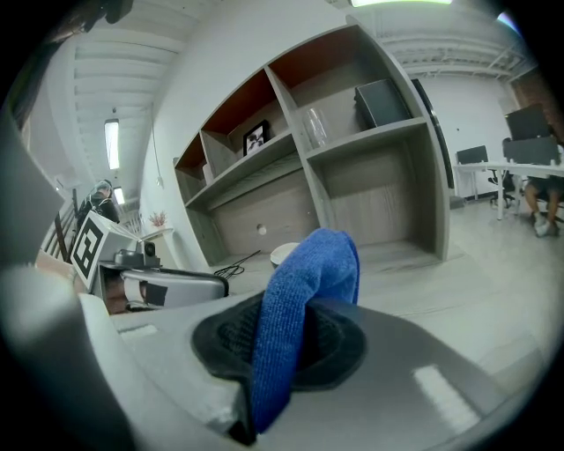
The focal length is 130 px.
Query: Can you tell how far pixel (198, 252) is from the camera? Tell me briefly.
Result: Roughly 1.080 m.
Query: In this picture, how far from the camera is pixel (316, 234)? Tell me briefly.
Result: 0.102 m, roughly.
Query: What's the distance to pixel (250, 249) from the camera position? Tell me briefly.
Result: Estimated at 0.630 m.
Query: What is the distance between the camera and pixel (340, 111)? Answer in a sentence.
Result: It's about 0.286 m away.
